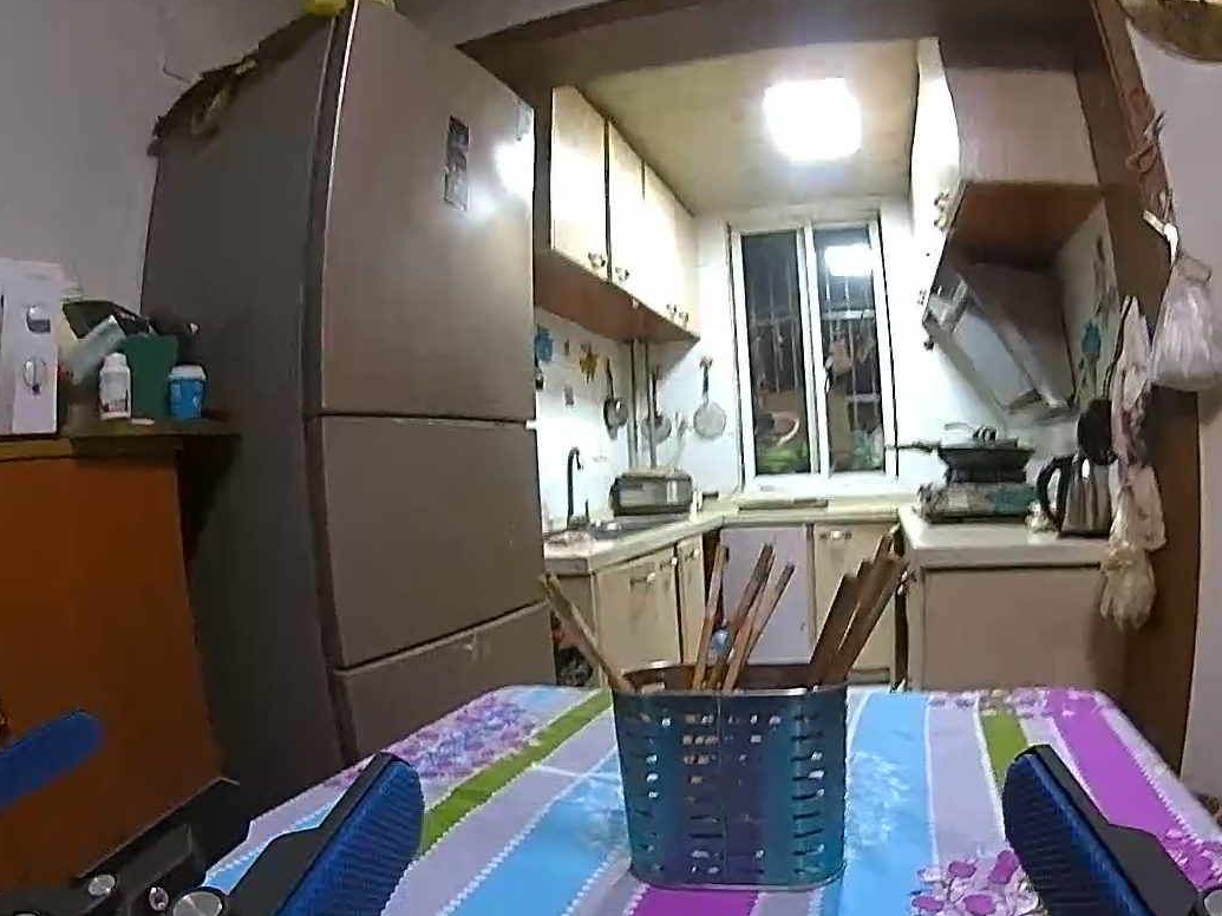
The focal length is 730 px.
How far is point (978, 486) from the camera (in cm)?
213.0
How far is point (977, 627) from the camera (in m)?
1.61
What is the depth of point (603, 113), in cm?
232.9
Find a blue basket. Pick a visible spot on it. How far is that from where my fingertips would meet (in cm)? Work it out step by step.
Where the fingertips would meet: pixel (713, 743), depth ≈ 12.9 cm
Blue basket: pixel (727, 779), depth ≈ 43.7 cm
Ahead = object depth − fingertip depth = 43.7 − 12.9 = 30.8 cm
Right of the fingertips ≈ 1.2 cm
Down from the fingertips ≈ 11.1 cm
Total distance = √(ahead² + right² + down²) = √(30.8² + 1.2² + 11.1²) = 32.8 cm
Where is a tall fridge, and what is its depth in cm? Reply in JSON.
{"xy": [341, 214], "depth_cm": 86.5}
